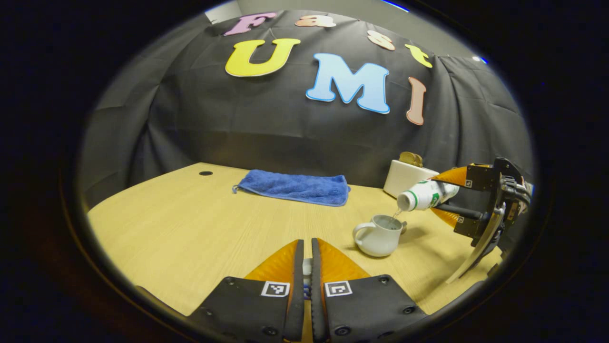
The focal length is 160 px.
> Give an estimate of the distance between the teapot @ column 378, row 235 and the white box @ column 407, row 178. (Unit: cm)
Looks like 43.1 centimetres.
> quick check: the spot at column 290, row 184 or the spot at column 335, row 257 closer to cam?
The spot at column 335, row 257 is closest.
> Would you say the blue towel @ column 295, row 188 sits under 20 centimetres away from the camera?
no
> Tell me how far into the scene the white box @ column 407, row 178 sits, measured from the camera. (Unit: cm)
The white box @ column 407, row 178 sits about 52.5 centimetres away.
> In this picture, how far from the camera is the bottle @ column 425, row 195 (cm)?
The depth is 21.4 centimetres.
